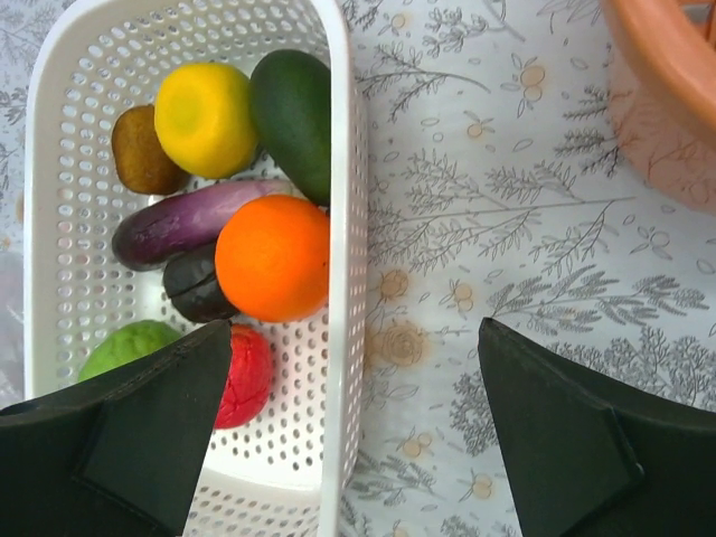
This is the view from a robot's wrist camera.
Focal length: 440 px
Looking at a transparency of this image from the side where it reads correctly, is the eggplant at (182, 223) to the left or right?
a. left
b. right
a.
In top-left-origin pixel coordinates, is the y of the lemon at (205, 129) minus the y of the eggplant at (182, 223) negative or positive?
a. positive
b. negative
b.
Mirror this picture across its vertical midline: is the kiwi at (145, 168) now right or left of centre?
a. left
b. right
b.
To grab the lemon at (205, 129), should the gripper head left or right in the camera's view?
a. right
b. left
b.
In a top-to-bottom list of what's in the photo, would the lemon at (205, 129) be placed ahead of the eggplant at (182, 223)?
a. yes
b. no
a.
